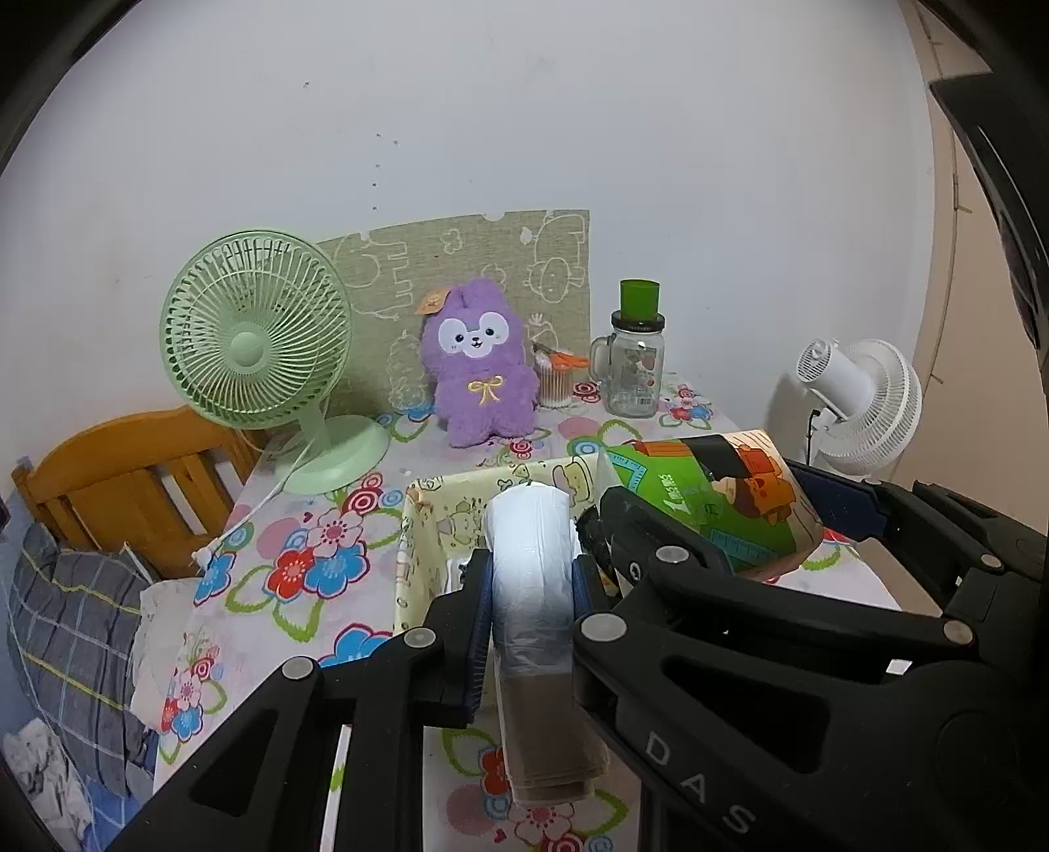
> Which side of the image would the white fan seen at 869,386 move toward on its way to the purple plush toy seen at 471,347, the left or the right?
left
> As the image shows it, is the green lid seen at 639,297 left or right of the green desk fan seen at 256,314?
right
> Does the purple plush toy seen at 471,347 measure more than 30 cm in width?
No
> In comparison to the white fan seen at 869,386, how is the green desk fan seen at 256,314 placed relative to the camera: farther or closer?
closer
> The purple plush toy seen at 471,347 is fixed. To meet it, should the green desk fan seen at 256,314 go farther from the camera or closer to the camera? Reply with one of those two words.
farther
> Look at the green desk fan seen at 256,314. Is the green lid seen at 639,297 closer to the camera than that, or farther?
farther
